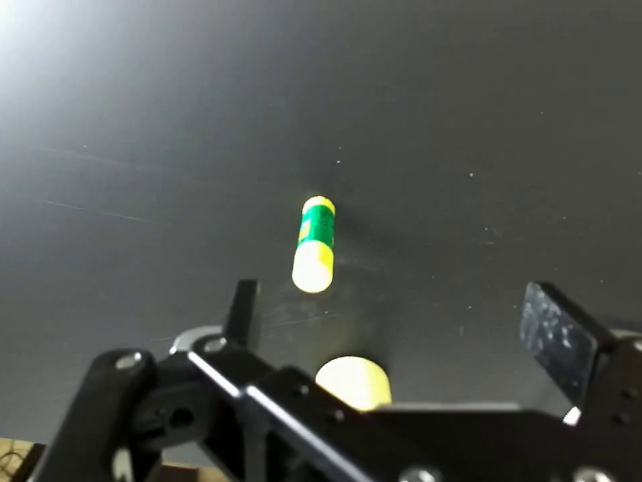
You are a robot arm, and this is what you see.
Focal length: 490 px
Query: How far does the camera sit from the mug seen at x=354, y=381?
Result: approx. 54 cm
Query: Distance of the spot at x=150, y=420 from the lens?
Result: approx. 11 cm
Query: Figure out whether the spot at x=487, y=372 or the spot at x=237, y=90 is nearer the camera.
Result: the spot at x=237, y=90
